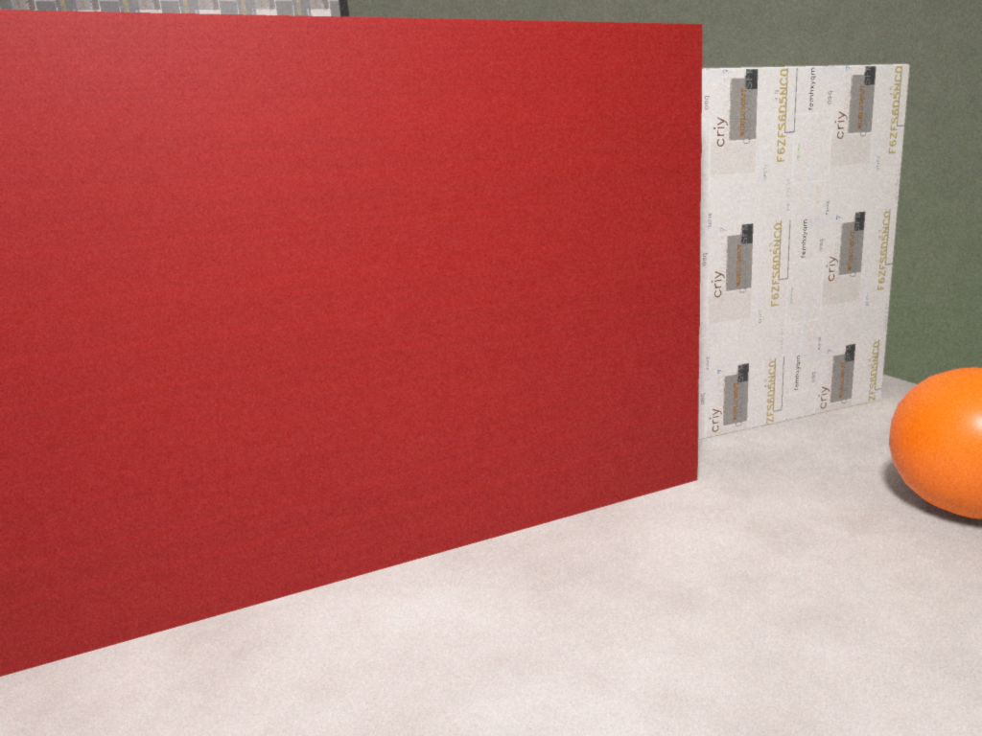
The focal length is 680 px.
Of the box near (796, 239) and the point at (49, 388), the lower depth value goes to the point at (49, 388).
Between the point at (513, 337) and the point at (976, 665), the one that lies farther from the camera is the point at (513, 337).
Looking at the point at (129, 230) and the point at (551, 358), what sits nearer the lens is the point at (129, 230).
In this image, the depth of the point at (704, 332) is roughly 0.392 m.
The distance from the camera to the point at (911, 679) is 0.212 m.
